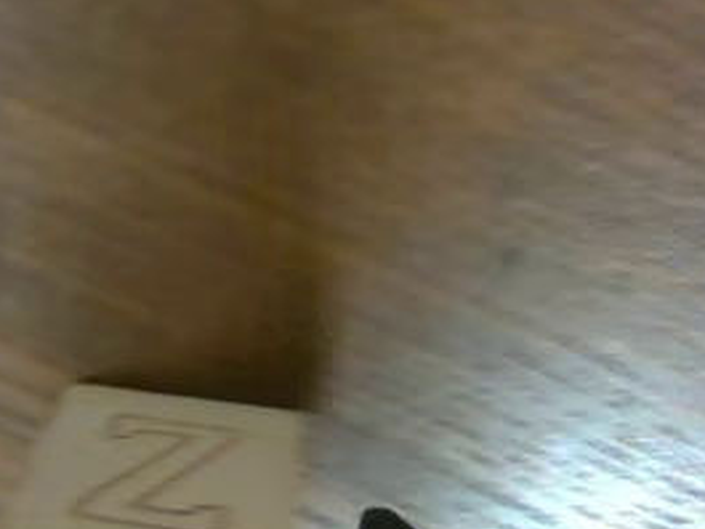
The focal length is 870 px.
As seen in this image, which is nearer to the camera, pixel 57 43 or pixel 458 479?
pixel 57 43

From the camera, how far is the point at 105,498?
90 mm

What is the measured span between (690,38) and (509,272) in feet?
0.098

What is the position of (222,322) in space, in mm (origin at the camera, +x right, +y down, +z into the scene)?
(-16, 7, 107)

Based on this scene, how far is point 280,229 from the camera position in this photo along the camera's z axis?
0.333ft

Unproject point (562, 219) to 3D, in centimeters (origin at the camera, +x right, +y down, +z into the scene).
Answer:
(2.2, -0.5, 10.2)

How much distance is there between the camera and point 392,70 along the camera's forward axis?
0.094 metres

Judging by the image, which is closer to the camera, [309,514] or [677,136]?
[677,136]

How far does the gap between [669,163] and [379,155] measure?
0.097 feet

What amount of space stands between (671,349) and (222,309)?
5.1 centimetres

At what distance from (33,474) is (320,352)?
0.037 metres

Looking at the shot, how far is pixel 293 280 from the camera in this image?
10.4 cm

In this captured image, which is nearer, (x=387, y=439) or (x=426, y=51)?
(x=426, y=51)

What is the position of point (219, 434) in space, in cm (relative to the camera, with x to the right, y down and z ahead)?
(-1.6, 2.0, 10.2)

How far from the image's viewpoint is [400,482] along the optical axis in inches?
4.58

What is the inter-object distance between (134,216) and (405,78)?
3.5cm

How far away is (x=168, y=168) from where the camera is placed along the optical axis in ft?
0.323

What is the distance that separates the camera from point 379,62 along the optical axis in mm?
94

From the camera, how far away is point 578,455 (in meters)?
0.114

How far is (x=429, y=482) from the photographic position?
11.6 centimetres

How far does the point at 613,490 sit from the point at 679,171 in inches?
1.62
